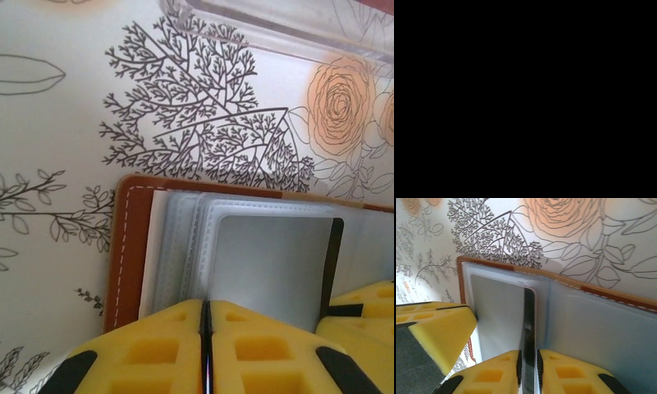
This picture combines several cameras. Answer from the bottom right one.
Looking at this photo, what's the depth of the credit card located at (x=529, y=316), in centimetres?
roughly 9 cm
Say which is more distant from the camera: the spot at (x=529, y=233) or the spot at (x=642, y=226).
the spot at (x=529, y=233)
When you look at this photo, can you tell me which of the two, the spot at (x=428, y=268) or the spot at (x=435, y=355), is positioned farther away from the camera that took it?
the spot at (x=428, y=268)
